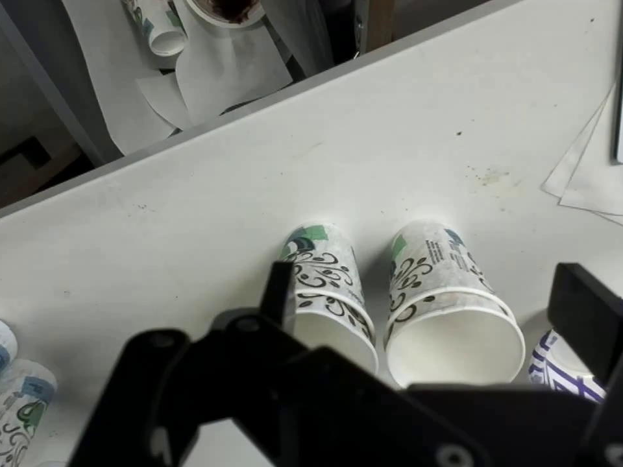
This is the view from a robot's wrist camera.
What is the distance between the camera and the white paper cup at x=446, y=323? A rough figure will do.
297 mm
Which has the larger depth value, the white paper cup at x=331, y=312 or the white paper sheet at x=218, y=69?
the white paper sheet
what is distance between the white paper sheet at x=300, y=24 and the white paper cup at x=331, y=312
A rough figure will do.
510 mm
